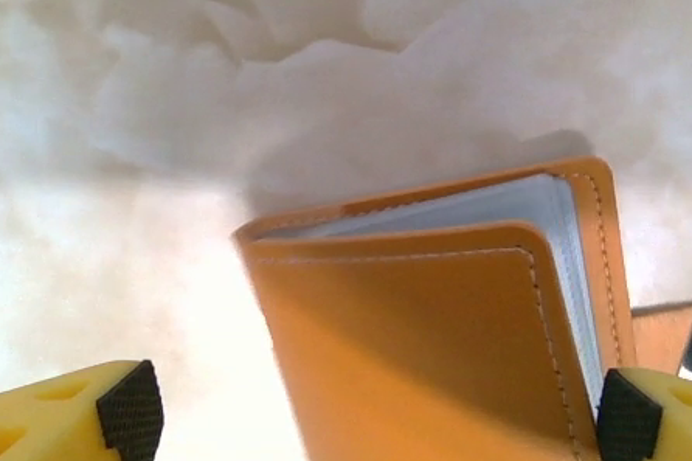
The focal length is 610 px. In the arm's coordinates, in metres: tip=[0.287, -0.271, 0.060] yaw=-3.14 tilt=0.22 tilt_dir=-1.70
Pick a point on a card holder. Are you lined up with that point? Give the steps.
Card holder: at (424, 345)
Going straight down, the gripper lands at: (373, 268)
Offset right in the image ≈ 0.007 m
Offset up in the image ≈ 0.004 m
Image right, in the arm's axes = (cos(yaw), sin(yaw)) = (cos(-3.14), sin(-3.14)) = (-1.000, -0.002)
Image up, in the arm's axes = (-sin(yaw), cos(yaw)) = (0.002, -1.000)
Move = offset right * image right + offset up * image up = 0.007 * (-1.000, -0.002) + 0.004 * (0.002, -1.000) = (-0.007, -0.004) m
New position = tip + move = (0.287, -0.271) + (-0.007, -0.004) = (0.280, -0.275) m
Distance to move = sqrt((-0.007)^2 + (-0.004)^2) = 0.008 m
Lined up (within 0.02 m)? 0.008 < 0.02, so yes
